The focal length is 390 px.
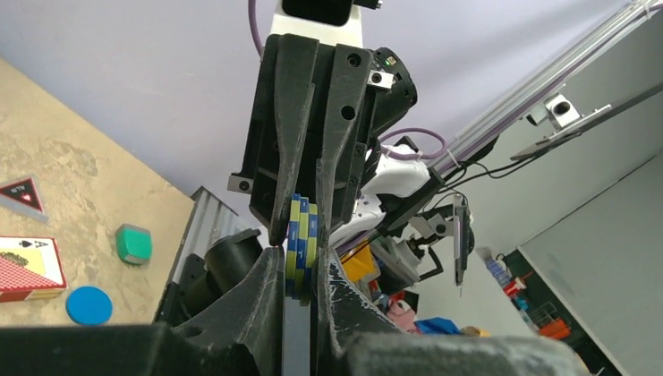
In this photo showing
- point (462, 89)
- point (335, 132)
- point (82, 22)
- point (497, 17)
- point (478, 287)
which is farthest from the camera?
point (478, 287)

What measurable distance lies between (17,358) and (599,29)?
0.897 m

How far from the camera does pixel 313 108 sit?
200 millimetres

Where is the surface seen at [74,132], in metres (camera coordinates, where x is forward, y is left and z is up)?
(0.597, 0.408, 0.089)

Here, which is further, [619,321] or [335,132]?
[619,321]

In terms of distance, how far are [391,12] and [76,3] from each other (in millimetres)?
504

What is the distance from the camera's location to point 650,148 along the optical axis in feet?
9.027

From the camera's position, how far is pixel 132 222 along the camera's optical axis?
572mm

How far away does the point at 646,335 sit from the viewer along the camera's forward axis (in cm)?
242.8

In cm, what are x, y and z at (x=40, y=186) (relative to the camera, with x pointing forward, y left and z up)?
(48.2, 37.5, 0.2)

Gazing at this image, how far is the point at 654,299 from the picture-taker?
2.485m

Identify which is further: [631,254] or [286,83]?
[631,254]

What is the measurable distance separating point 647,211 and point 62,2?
3441 millimetres

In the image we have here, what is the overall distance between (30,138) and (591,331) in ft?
10.419

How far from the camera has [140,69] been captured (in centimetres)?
64.5

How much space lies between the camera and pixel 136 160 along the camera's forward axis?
67.6 cm

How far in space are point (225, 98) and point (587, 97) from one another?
2.474 metres

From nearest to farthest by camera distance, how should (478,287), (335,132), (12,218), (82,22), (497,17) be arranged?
(335,132), (12,218), (82,22), (497,17), (478,287)

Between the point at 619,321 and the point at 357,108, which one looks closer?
the point at 357,108

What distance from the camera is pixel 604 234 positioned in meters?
2.821

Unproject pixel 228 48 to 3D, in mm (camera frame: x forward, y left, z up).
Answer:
(647, 175, 236)

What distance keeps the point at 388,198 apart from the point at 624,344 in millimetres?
2782

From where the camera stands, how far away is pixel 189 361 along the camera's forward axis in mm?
42
